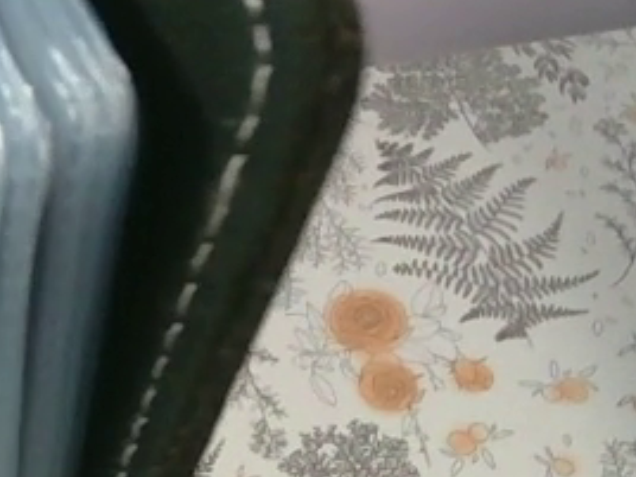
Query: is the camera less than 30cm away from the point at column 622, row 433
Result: no
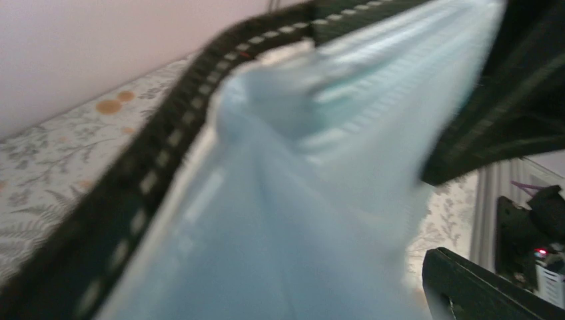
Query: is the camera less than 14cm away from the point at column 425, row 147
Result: yes
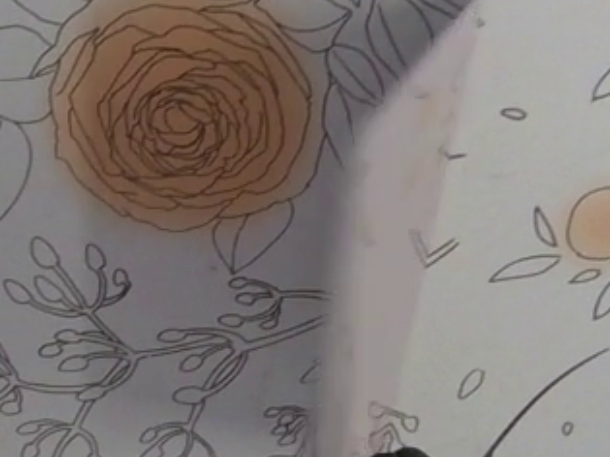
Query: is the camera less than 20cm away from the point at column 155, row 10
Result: yes
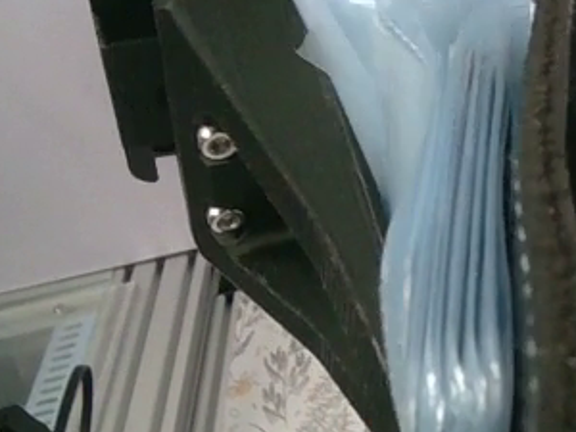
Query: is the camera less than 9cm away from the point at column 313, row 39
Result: no
